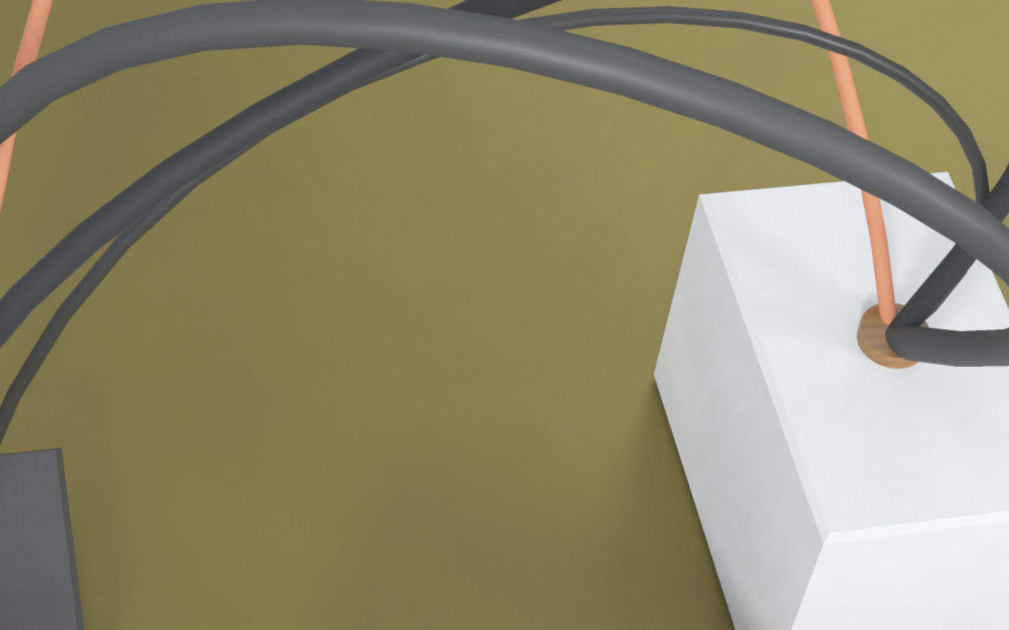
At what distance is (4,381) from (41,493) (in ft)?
0.251

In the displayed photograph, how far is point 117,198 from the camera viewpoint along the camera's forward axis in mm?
528

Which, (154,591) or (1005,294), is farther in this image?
(1005,294)

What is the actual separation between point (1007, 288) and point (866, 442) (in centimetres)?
18.9

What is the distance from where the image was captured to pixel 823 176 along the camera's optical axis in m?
0.851

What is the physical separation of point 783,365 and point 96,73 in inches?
9.47

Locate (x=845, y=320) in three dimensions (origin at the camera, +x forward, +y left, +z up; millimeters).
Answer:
(686, -99, -2)

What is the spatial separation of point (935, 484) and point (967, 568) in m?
0.030

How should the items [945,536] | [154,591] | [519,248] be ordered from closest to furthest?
1. [945,536]
2. [154,591]
3. [519,248]

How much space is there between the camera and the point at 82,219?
0.801 meters

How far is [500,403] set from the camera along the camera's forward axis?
77.0 centimetres

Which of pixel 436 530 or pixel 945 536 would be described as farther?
pixel 436 530

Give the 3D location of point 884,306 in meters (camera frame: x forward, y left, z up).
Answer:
(0.680, -0.109, 0.002)

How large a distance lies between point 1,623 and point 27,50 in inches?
6.43

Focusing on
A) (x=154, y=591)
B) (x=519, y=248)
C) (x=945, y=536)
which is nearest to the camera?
(x=945, y=536)

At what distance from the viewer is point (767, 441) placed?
2.214ft

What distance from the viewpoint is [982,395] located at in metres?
0.674

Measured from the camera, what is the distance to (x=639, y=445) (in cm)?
76.6

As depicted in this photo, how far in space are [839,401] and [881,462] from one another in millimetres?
23

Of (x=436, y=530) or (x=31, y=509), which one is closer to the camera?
(x=31, y=509)

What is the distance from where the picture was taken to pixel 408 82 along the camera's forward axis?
0.859 meters

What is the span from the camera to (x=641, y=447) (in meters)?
0.765

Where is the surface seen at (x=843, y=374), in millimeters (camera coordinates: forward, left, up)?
(673, -96, -17)
